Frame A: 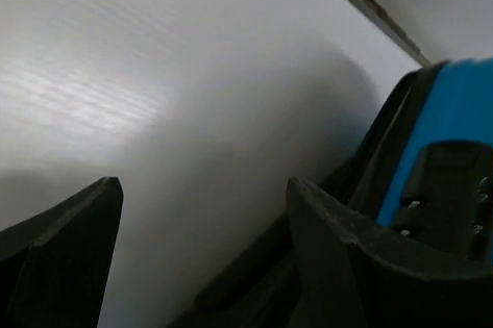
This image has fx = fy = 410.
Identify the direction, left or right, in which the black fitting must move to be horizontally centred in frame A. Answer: Left
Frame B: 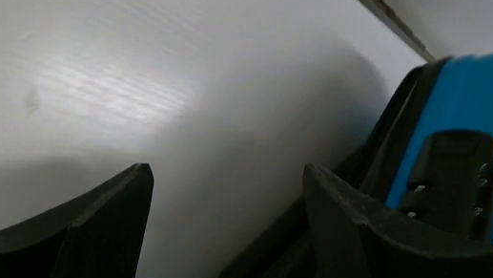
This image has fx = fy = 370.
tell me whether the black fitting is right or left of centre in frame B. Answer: Right
